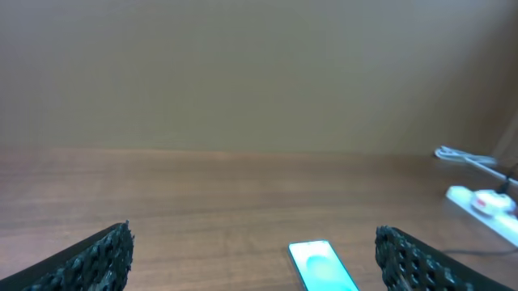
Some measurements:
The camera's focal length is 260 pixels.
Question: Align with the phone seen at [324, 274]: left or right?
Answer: right

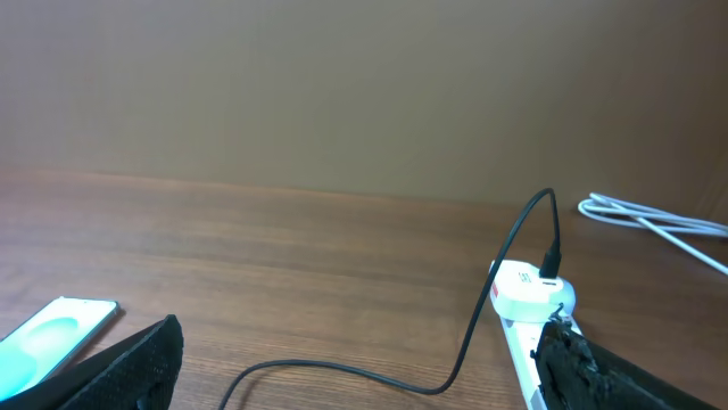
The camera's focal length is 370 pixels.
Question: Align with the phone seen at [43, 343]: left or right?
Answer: left

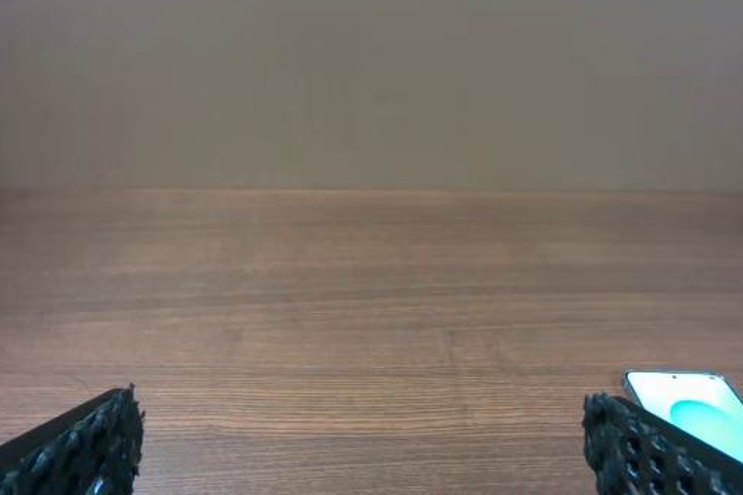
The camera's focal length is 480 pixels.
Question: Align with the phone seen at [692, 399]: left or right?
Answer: right

